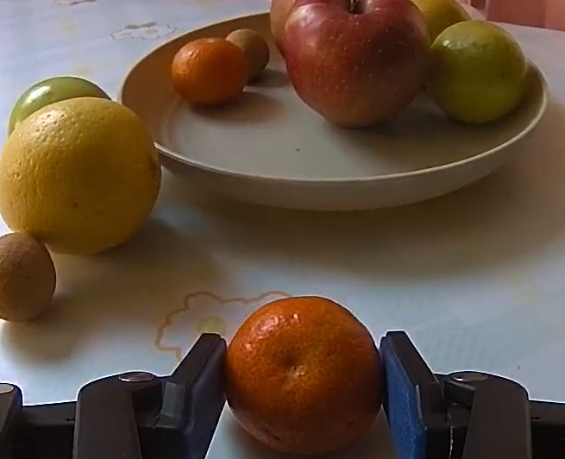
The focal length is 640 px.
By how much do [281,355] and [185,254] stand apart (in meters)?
0.107

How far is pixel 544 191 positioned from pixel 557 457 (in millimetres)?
181

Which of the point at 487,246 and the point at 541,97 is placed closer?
the point at 487,246

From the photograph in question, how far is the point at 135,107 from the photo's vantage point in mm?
284

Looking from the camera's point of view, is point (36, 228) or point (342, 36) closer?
point (36, 228)

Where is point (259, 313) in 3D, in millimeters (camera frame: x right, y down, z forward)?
(-5, 18, 139)

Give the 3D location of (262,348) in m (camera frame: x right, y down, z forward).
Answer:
(-0.004, 0.024, 0.130)

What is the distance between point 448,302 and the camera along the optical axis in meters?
0.201

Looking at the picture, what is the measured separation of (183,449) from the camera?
0.317 feet

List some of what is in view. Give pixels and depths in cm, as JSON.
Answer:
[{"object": "yellow lemon", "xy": [77, 177], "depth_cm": 19.8}, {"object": "orange mandarin", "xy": [209, 71], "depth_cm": 30.0}, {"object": "red apple", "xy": [355, 60], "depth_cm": 24.7}, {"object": "beige plate", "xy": [334, 181], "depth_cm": 20.9}]

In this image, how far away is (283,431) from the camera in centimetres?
12.8

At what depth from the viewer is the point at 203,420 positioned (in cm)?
11.0

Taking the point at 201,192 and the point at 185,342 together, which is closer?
the point at 185,342

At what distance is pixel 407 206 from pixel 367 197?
0.116 feet

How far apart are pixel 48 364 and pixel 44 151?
0.068 meters

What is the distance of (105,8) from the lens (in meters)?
0.495

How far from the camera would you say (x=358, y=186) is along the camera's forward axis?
0.211 metres

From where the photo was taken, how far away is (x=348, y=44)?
246 mm
